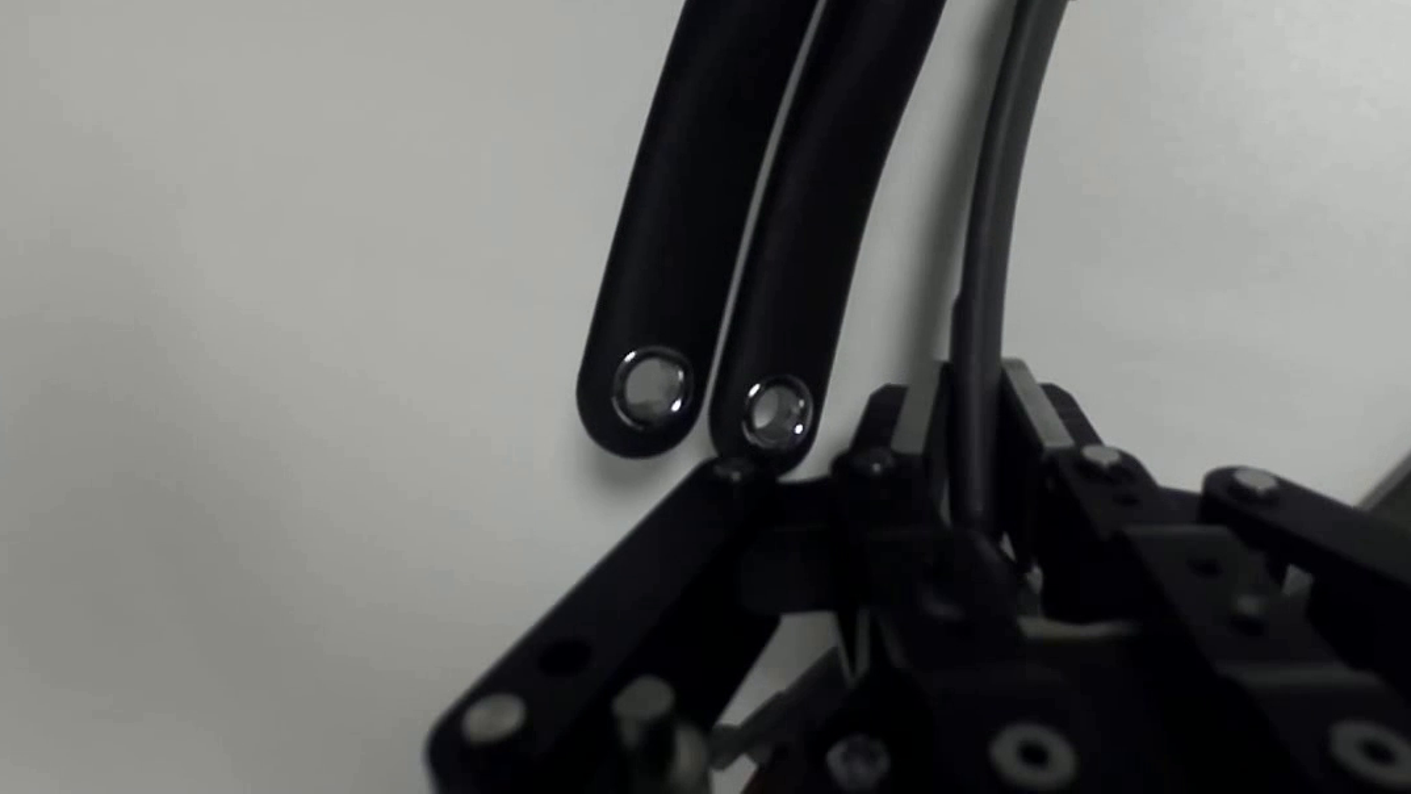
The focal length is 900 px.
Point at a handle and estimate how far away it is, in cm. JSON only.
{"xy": [645, 368], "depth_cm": 15.9}
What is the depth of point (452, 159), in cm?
21.3
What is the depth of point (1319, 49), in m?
0.172
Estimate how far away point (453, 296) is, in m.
0.211
